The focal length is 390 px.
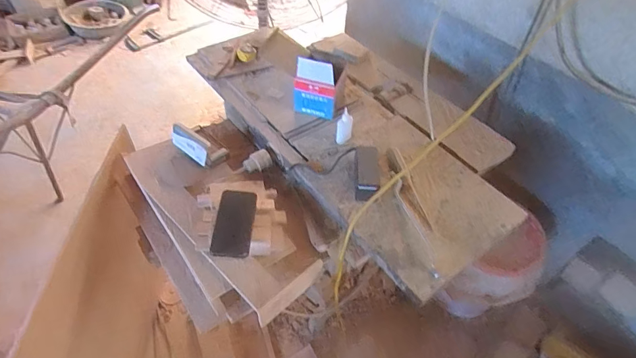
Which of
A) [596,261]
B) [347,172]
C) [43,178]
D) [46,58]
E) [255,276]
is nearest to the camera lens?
[255,276]

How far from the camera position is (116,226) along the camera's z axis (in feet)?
3.723

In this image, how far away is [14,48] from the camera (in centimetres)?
218.0

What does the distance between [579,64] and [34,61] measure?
2.594m

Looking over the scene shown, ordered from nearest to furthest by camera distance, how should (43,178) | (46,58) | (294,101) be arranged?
(294,101) < (43,178) < (46,58)

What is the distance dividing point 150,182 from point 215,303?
1.113 ft

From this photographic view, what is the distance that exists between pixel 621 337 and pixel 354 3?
1.489 metres

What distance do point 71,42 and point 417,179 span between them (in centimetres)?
228.0

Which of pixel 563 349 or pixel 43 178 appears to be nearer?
pixel 563 349

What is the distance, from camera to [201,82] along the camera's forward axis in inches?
84.71

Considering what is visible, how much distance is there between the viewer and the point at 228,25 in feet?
8.134

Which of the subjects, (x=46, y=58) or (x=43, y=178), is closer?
(x=43, y=178)

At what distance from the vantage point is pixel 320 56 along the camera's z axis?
1000mm

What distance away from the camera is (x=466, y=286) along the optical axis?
1.138m

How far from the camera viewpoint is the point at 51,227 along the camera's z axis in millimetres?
1527

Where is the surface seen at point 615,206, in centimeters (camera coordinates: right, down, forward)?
(86.8, 8.0, 112.4)

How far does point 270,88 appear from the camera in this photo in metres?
1.061

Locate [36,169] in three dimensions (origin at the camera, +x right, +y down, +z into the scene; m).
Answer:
(-1.159, -0.039, 1.588)

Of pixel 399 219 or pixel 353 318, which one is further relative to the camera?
pixel 353 318

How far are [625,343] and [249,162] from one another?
4.214ft

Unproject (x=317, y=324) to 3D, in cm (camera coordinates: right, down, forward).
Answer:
(-0.1, 49.4, 131.2)

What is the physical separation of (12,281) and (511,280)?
167.6 cm

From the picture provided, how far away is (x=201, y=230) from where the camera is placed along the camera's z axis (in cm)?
79.1
